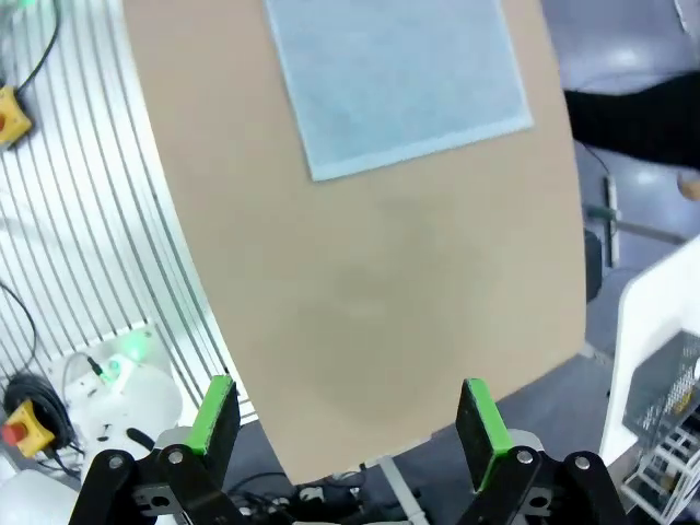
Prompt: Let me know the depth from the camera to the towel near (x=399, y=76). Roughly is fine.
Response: ~46 centimeters

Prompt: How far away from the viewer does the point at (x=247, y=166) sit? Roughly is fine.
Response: ~43 centimeters

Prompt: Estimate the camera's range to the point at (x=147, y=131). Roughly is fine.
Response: ~50 centimeters

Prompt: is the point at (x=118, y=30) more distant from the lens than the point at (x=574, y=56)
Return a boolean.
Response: false

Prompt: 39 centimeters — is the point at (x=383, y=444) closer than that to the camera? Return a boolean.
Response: false

